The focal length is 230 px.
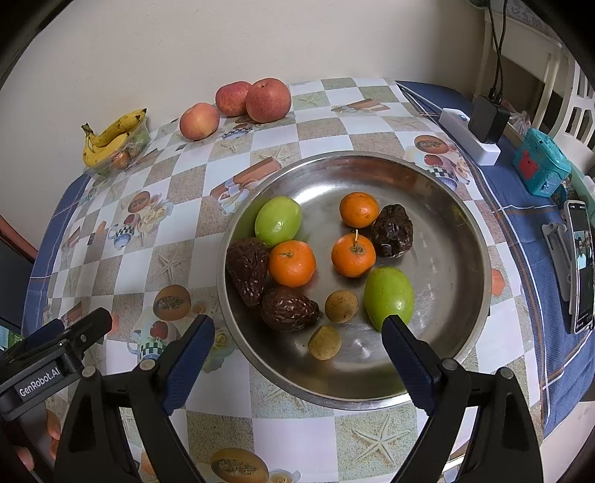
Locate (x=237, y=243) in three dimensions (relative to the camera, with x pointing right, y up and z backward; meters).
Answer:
(-0.047, 0.010, -0.180)

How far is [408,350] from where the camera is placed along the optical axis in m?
0.079

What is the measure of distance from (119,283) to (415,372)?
32.5 cm

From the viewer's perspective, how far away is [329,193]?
0.769ft

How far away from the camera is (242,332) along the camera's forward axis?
0.155 metres

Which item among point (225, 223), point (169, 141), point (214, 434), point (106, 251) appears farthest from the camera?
point (169, 141)

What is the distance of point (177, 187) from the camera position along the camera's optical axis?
287mm

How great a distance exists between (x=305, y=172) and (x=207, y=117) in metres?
0.231

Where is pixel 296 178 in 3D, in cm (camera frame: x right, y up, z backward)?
(0.0, 7.9, -22.4)

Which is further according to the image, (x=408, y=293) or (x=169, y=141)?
(x=169, y=141)

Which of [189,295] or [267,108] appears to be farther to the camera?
[267,108]

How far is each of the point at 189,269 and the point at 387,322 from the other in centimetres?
20.2

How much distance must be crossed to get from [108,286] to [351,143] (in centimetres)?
37.9

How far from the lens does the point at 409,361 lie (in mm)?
76

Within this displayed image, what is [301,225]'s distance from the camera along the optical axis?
0.223 meters

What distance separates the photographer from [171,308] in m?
0.207

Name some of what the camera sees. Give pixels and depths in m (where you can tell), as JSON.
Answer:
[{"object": "phone", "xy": [580, 266]}, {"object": "teal box", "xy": [541, 161]}, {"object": "checked tablecloth", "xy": [323, 130], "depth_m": 0.280}, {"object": "white power strip", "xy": [468, 137], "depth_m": 0.227}]

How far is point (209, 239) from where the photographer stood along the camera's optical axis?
0.779ft
